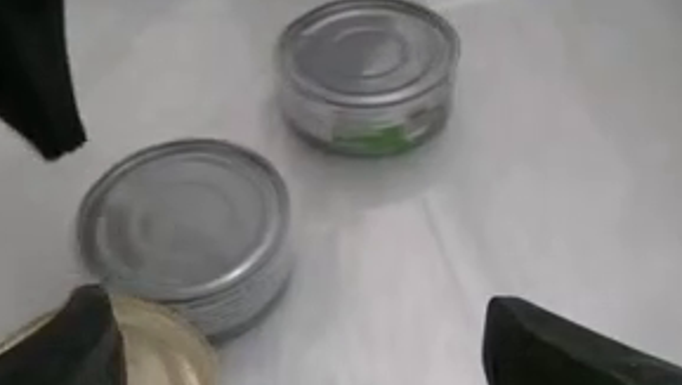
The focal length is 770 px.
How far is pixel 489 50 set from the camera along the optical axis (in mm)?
426

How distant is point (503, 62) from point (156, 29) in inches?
7.91

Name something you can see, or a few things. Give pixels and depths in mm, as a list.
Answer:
- green-labelled tin (369, 72): 363 mm

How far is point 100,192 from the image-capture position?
1.021 feet

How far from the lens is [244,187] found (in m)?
0.313

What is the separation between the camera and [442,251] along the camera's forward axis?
0.330 meters

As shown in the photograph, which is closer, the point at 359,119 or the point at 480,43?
the point at 359,119

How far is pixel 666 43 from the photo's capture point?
426 millimetres

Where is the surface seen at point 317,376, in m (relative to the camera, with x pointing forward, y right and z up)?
(0.289, -0.010, -0.070)

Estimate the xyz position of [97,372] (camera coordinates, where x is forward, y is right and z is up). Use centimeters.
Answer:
(8.4, -2.8, -2.1)

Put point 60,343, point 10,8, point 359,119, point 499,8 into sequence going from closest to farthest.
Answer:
point 60,343
point 10,8
point 359,119
point 499,8

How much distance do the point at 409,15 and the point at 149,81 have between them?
5.71 inches

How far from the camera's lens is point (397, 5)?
39.6cm

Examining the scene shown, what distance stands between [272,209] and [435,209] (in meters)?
0.080

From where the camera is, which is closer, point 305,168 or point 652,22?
point 305,168

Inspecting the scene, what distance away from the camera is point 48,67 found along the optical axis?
283mm

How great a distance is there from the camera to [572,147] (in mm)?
373

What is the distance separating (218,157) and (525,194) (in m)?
0.138
